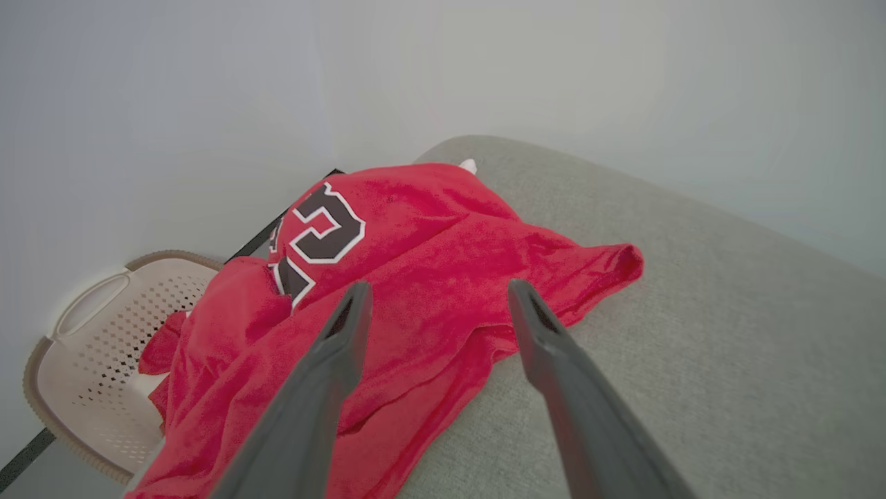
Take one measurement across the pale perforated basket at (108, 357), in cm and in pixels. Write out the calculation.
Real size ≈ 25.0 cm
Endpoints: (75, 451), (144, 256)
Size in pixels = √((144 − 75)² + (451 − 256)²) = 207 px
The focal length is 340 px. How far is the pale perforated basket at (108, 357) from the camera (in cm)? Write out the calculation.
Depth = focal length × real size / size in pixels = 340 × 25.0 / 207 = 41.1 cm
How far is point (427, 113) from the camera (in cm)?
57.0
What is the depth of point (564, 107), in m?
0.45
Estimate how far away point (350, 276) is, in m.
0.20
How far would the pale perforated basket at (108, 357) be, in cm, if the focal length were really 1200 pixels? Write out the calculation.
Depth = focal length × real size / size in pixels = 1200 × 25.0 / 207 = 144.9 cm
